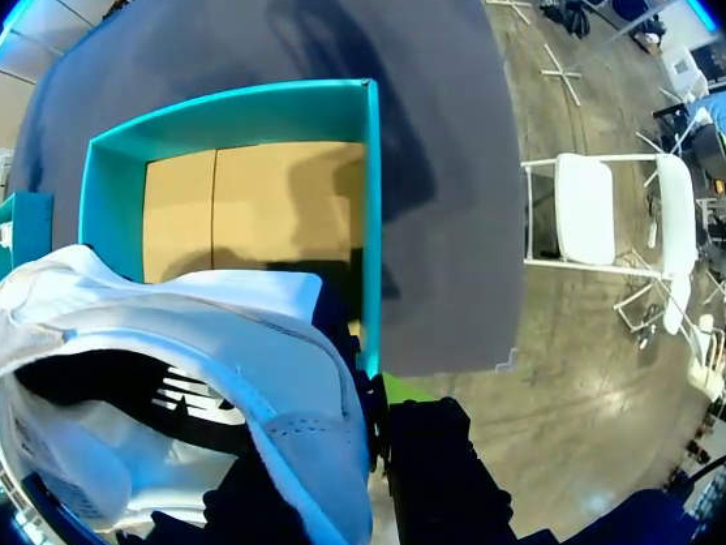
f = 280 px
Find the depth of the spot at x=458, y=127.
About 34.3 centimeters.
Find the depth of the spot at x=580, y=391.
About 128.0 centimeters.
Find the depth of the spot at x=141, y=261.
About 34.1 centimeters.
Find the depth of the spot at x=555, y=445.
About 132.0 centimeters.
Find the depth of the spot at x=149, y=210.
About 33.7 centimeters.
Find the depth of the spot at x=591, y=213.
About 70.2 centimeters.
